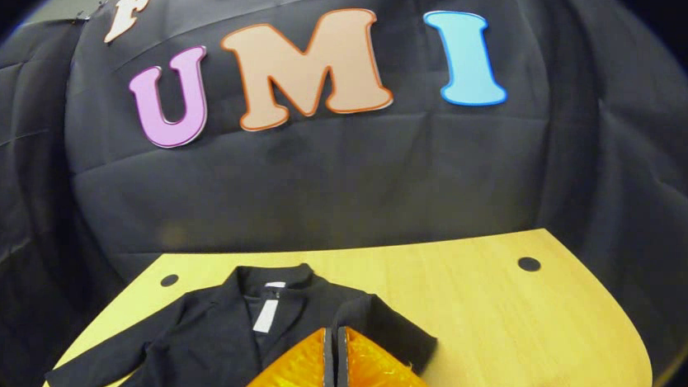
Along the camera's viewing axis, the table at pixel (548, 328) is 11.5 inches out.
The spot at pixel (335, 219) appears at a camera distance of 26.8 inches.
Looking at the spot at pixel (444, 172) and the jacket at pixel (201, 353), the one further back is the spot at pixel (444, 172).
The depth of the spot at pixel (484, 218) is 25.6 inches.
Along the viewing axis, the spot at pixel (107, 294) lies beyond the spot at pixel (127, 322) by 11.1 inches.
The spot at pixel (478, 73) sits 20.5 inches from the camera.
